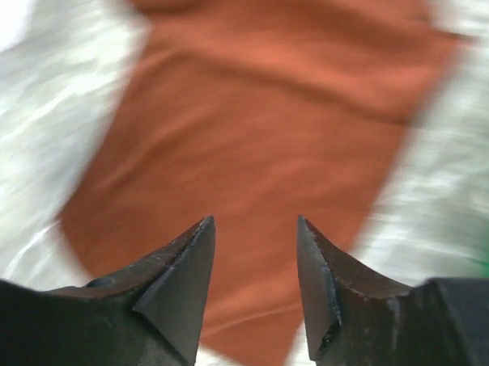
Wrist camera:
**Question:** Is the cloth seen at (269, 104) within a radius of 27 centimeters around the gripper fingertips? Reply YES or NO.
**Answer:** YES

